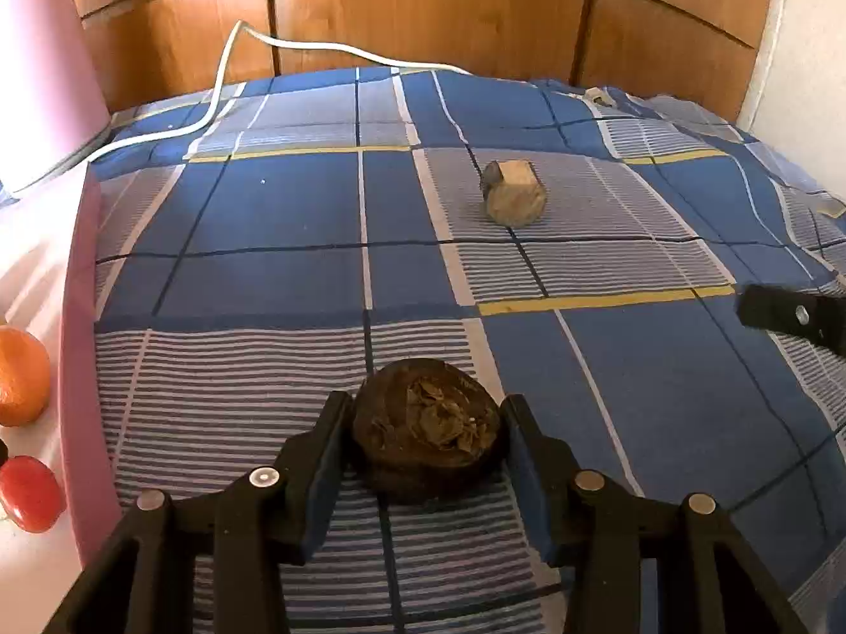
Would you say the dark brown round fruit at (x=426, y=430) or the blue checked cloth is farther from the camera?
a) the blue checked cloth
b) the dark brown round fruit
Answer: a
Jaw opening for the dark brown round fruit at (x=426, y=430)?
a) 1.5 inches
b) 6.5 inches
c) 13.4 inches
d) 3.2 inches
Answer: a
